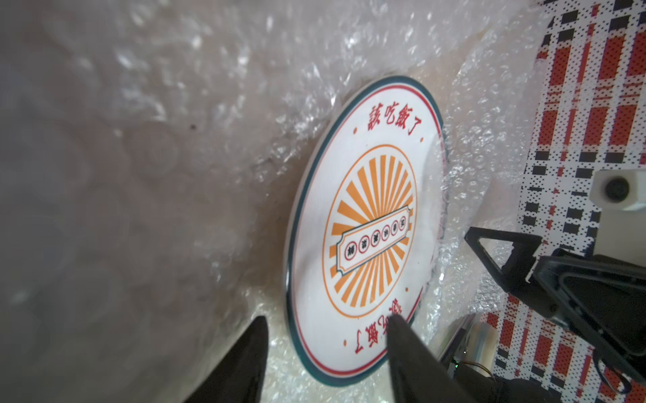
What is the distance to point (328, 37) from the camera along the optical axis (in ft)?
0.32

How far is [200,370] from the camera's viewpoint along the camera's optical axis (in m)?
0.09

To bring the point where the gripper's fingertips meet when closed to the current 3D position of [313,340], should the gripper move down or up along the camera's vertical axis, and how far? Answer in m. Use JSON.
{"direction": "down", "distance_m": 0.021}

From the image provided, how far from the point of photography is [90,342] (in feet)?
0.21

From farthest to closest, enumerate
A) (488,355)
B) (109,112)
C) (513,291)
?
(488,355), (513,291), (109,112)

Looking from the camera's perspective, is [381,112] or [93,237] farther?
[381,112]

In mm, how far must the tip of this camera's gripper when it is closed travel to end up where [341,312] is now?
49

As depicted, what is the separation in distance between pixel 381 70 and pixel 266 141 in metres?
0.09

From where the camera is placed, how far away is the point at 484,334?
480 millimetres

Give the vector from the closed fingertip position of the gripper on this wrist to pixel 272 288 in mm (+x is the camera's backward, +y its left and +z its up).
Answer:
(-10, 25, 11)

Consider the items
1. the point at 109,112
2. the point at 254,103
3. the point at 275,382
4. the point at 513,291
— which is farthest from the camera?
the point at 513,291

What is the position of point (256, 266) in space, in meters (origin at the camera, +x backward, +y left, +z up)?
(-0.097, 0.030, -0.027)

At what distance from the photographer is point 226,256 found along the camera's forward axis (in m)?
0.09

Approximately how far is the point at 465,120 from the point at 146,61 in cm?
24.5

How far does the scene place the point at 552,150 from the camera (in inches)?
19.48

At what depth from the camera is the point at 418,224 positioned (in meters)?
0.21

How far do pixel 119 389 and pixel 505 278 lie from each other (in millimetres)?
315

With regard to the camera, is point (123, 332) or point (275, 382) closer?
point (123, 332)

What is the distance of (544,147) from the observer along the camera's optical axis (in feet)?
1.65

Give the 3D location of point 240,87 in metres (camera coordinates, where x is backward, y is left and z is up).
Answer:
(-0.078, 0.029, 0.036)

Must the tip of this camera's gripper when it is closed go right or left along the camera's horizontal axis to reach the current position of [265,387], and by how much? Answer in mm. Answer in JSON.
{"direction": "left", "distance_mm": 30}

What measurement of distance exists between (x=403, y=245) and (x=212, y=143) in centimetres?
16.4

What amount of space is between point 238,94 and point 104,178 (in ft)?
0.15

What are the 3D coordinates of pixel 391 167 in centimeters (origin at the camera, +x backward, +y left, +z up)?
(-16.0, -4.7, 2.1)

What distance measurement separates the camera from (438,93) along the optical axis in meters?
0.19

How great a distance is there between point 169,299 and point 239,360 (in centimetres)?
3.1

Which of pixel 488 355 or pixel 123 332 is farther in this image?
pixel 488 355
